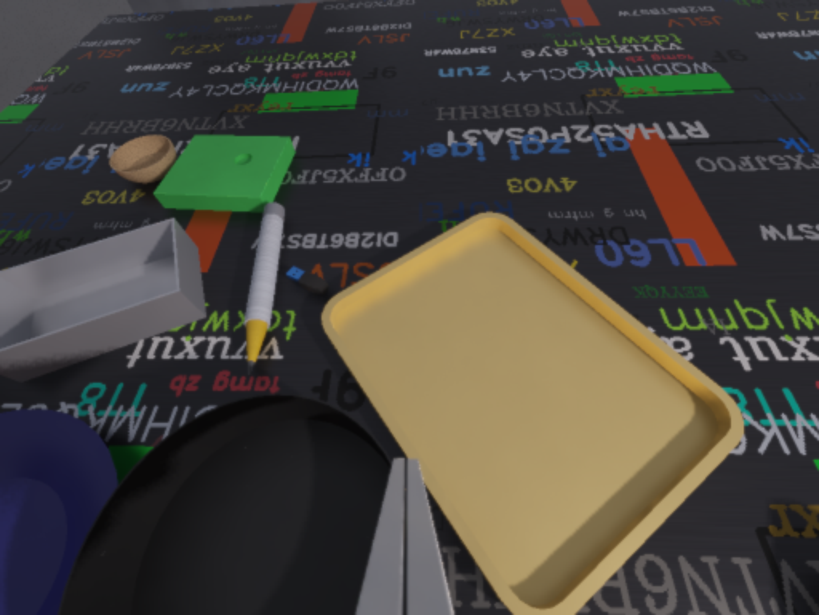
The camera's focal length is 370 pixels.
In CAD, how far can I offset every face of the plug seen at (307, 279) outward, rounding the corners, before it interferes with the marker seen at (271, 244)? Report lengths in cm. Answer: 0.8
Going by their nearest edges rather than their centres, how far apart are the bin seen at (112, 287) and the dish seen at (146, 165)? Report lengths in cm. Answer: 9.7
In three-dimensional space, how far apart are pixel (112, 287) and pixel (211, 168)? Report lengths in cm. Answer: 12.7
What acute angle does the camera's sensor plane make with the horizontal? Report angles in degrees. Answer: 33
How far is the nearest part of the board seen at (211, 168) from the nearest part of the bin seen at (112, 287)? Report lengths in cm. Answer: 4.3
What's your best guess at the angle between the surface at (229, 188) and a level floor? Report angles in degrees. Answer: 2
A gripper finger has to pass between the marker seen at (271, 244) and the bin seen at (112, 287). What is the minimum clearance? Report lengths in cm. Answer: 3.3
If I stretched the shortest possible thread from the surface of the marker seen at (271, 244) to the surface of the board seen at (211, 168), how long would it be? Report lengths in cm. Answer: 0.7
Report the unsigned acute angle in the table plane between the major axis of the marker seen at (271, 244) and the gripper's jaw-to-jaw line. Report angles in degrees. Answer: 85
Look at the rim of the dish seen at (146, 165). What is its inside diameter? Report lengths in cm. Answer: 5.3
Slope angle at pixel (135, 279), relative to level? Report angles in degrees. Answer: 0
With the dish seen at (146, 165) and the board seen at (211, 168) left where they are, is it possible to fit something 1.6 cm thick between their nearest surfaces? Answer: no
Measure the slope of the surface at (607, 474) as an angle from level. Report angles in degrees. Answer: 0
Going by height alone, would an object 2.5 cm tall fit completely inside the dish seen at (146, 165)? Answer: no
